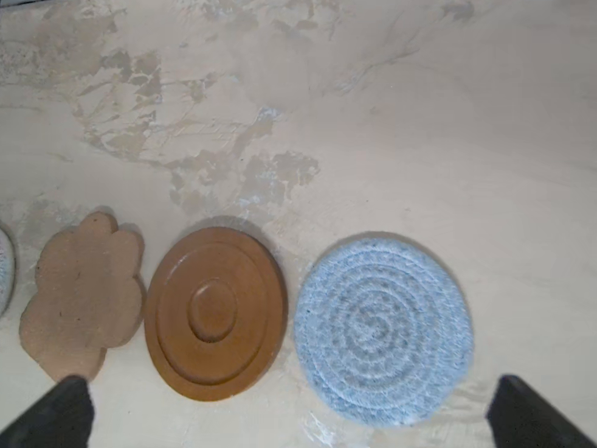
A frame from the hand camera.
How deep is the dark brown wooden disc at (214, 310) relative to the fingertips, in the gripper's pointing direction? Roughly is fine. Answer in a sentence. The forward offset of the dark brown wooden disc at (214, 310) from the gripper's fingertips along the tool axis is 16 centimeters.
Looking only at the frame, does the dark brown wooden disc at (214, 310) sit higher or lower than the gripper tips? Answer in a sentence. The dark brown wooden disc at (214, 310) is higher in the frame.
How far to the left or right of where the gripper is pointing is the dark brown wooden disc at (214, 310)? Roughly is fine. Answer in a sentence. To line the gripper up with the dark brown wooden disc at (214, 310), it needs to move 5 centimeters left.
